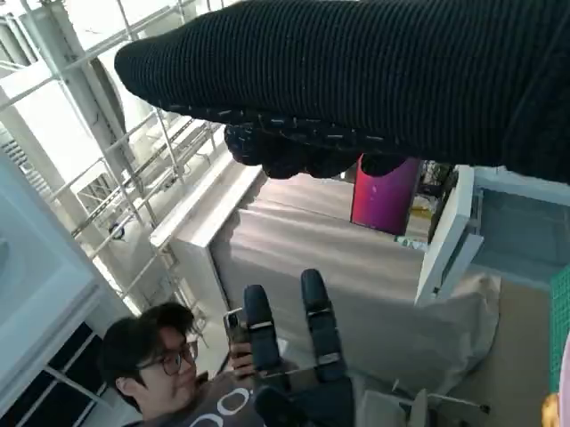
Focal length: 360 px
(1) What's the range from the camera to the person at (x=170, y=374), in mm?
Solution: ~638 mm.
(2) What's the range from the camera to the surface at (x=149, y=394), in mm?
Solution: ~632 mm.
